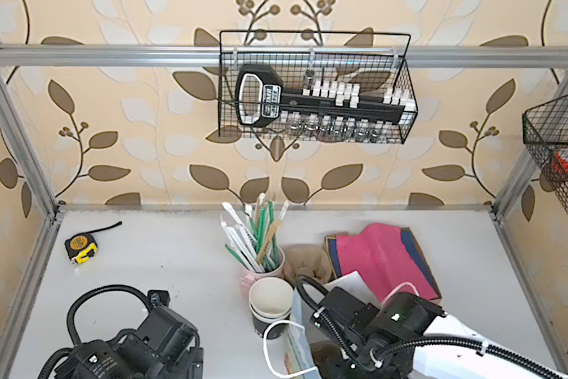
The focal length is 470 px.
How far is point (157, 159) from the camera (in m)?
1.145
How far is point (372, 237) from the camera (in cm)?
106.5
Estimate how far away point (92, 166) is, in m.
1.175
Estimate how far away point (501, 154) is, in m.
1.126
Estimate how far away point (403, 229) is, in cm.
110.1
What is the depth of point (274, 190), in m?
1.225
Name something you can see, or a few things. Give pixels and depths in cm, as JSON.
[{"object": "yellow black tape measure", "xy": [81, 248], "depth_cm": 111.0}]
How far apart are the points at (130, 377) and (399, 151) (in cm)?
87.7
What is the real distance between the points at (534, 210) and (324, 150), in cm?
53.3
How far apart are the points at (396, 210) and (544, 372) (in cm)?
80.6
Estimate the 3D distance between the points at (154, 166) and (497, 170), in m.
0.843
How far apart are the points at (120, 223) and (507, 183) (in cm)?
98.3
